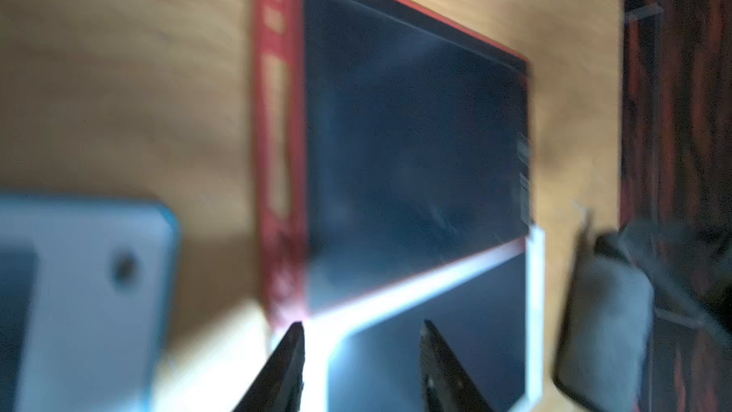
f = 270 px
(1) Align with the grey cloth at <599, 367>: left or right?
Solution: Right.
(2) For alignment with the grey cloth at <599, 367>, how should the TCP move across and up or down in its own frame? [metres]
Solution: 0.249 m right, 0.194 m down.
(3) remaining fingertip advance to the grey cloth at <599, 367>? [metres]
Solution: Approximately 0.101 m.
